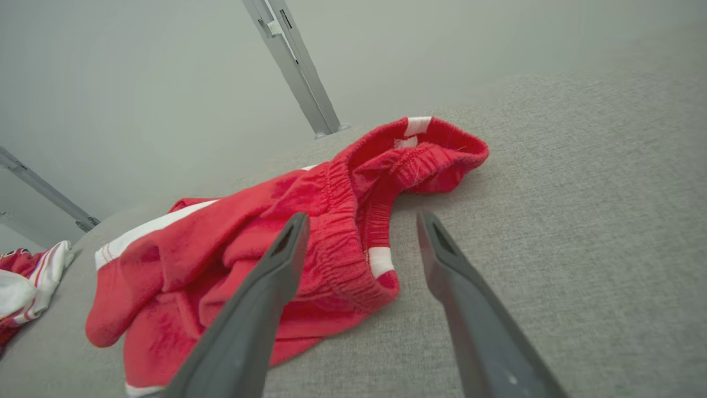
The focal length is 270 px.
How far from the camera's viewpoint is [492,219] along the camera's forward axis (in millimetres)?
163

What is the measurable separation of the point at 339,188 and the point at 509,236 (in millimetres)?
99

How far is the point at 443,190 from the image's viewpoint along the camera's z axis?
18.5cm

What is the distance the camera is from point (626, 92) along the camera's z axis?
20.3cm

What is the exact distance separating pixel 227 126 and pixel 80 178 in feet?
1.956

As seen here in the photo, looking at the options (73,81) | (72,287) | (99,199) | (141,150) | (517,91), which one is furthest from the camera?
(99,199)

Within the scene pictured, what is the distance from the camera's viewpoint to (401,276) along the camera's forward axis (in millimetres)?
158

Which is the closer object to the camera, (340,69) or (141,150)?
(340,69)

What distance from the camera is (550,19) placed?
0.485 m

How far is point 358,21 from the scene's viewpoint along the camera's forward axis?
20.27 inches

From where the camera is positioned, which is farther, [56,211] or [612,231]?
[56,211]

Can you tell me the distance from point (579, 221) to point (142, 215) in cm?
49.7

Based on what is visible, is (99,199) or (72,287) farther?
(99,199)

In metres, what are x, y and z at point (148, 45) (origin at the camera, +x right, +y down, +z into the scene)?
(-0.440, -0.330, 0.566)

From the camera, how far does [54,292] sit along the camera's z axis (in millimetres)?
325

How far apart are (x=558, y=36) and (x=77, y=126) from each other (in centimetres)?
117.6

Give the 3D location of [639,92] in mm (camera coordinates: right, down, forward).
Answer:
(218, -81, 198)

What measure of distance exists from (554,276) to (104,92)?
0.926 metres

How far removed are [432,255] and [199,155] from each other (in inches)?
32.26

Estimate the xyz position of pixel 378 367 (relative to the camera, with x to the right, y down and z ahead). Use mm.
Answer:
(12, 81, 130)

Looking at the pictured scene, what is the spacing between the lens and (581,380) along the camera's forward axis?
0.330 feet

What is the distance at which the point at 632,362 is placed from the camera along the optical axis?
0.099m

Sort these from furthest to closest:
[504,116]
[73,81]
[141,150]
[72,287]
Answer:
[141,150]
[73,81]
[72,287]
[504,116]
